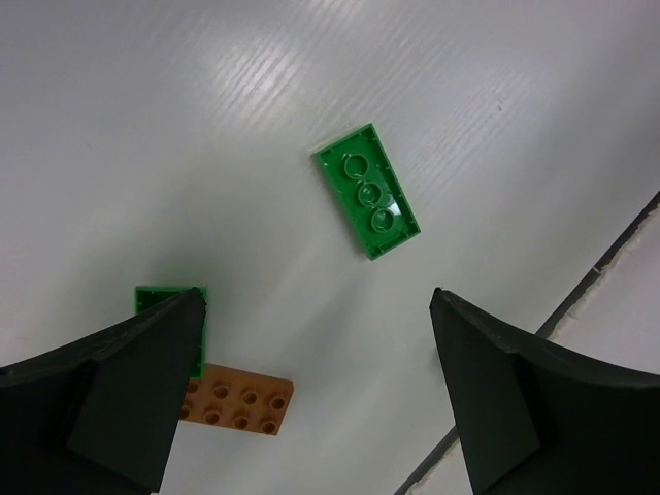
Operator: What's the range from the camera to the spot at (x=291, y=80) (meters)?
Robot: 0.196 metres
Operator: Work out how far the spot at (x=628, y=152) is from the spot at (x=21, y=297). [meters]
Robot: 0.350 metres
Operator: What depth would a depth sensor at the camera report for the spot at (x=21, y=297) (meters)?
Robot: 0.193 metres
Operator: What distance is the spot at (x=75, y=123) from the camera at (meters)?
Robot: 0.180 metres
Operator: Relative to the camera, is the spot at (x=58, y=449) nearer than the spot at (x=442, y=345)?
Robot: Yes
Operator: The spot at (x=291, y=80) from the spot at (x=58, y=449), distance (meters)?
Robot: 0.174 metres
